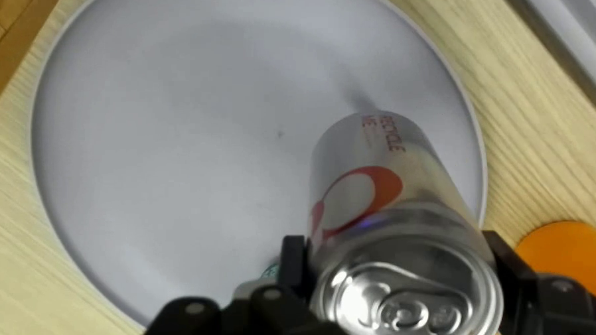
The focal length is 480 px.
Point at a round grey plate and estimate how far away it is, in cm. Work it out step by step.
Pixel: (208, 66)
Endpoints: (38, 186), (437, 52)
Size in the image = sqrt((437 - 38)^2 + (186 - 52)^2) = 421 px
Actual size ≈ 24.4 cm
Depth = focal length * actual size / size in the image = 480 * 24.4 / 421 = 27.8 cm
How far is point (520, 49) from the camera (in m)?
0.240
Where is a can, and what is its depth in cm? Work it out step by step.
Pixel: (409, 292)
Endpoints: (311, 242), (485, 239)
Size in the image = sqrt((485 - 311)^2 + (242 - 239)^2) = 174 px
Actual size ≈ 5.1 cm
Depth = focal length * actual size / size in the image = 480 * 5.1 / 174 = 14.1 cm
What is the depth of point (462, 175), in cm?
26.6
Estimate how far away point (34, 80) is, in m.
0.281
